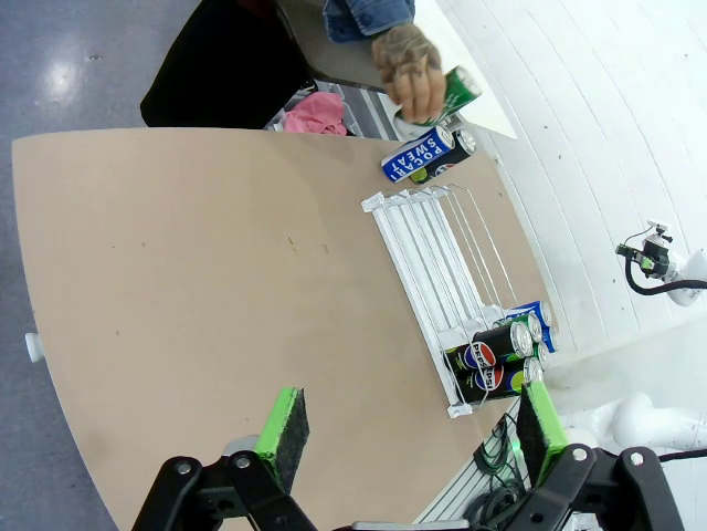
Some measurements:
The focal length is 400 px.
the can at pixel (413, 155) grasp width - 4.8 centimeters
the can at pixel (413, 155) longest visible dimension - 13.8 centimeters
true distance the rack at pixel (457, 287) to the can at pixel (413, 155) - 25.8 centimeters
